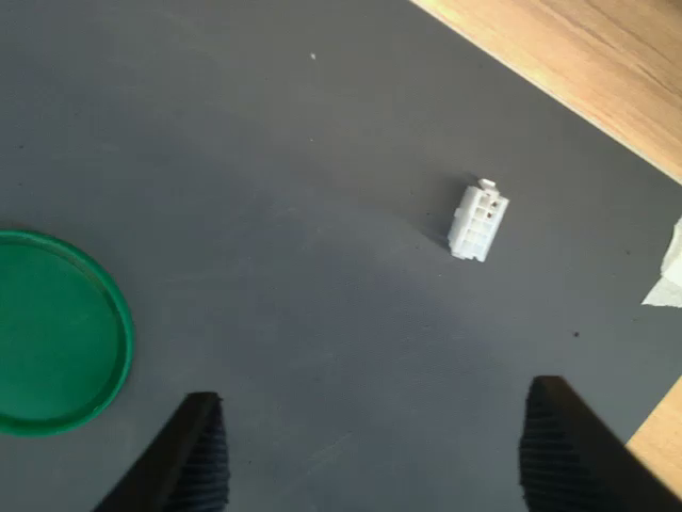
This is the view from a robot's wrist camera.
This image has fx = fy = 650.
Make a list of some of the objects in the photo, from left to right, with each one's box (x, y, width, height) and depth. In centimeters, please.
- green round plate: [0, 230, 133, 205]; 26.6 cm
- white plastic connector: [448, 179, 60, 82]; 23.5 cm

